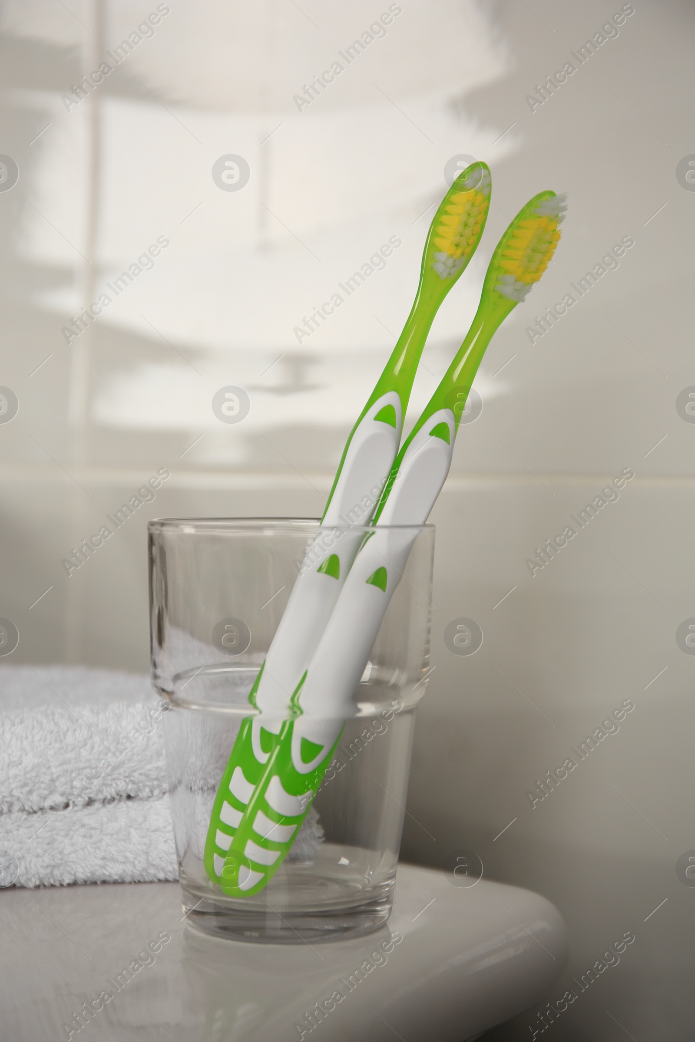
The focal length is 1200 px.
<question>What's the distance from my viewpoint to the glass rim? Answer in a sentence.</question>
<answer>The estimated depth of the glass rim from the camera is 29.6 centimetres.</answer>
<question>How far away does the clear glass tumbler sit from the point where this was shot? Answer in a sentence.</question>
<answer>The image puts the clear glass tumbler at a depth of 29.5 centimetres.</answer>
<question>How wide is the clear glass tumbler, for grasping purposes? Answer in a sentence.</question>
<answer>A grasp on the clear glass tumbler requires a jaw opening of about 6.4 centimetres.</answer>
<question>The green toothbrush at (345, 511), length end to end? Answer in a sentence.</question>
<answer>A ruler laid along the green toothbrush at (345, 511) would read about 18.4 centimetres.</answer>
<question>The glass rim at (268, 523) and the green toothbrush at (345, 511): distance? Answer in a sentence.</question>
<answer>The segment joining the glass rim at (268, 523) and the green toothbrush at (345, 511) has a length of 2.0 centimetres.</answer>
<question>Work out how far the glass base is from the camera's viewpoint. Tell me briefly.</question>
<answer>The glass base is at a depth of 28.5 centimetres.</answer>
